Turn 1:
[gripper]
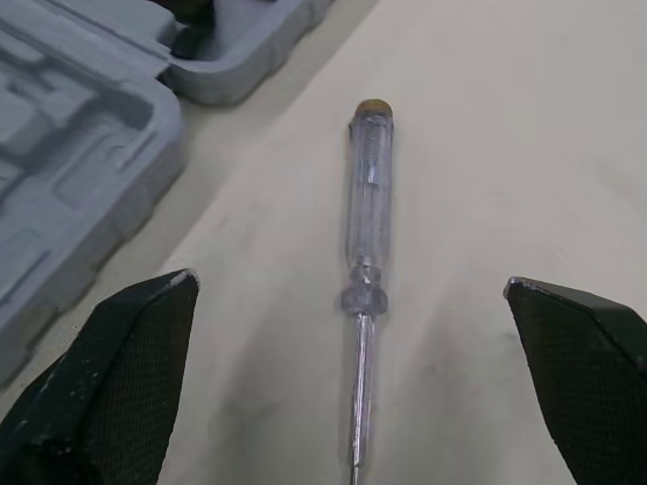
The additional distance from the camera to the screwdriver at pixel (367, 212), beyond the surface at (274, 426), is 2.3 cm.
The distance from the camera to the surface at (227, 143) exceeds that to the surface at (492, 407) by 2.9 cm.
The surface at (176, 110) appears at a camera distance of 12.9 cm.
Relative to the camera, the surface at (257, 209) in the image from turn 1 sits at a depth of 13.7 cm.
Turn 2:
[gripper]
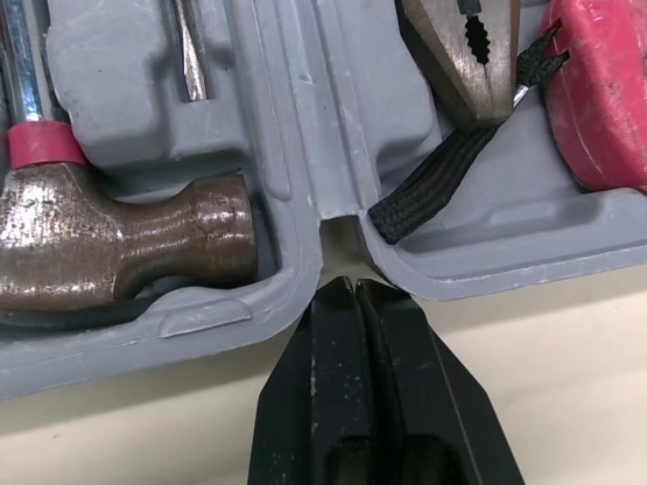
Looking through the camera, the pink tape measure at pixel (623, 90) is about 9.3 cm away.
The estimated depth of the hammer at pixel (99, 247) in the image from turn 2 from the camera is 8.0 cm.
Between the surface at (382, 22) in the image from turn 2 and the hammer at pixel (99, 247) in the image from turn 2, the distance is 7.1 cm.
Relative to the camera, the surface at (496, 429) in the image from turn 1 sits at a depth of 11.5 cm.
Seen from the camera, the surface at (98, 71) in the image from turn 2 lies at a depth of 8.6 cm.
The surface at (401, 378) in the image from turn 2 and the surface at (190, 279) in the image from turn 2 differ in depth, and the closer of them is the surface at (401, 378) in the image from turn 2.
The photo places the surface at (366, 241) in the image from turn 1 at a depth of 13.4 cm.
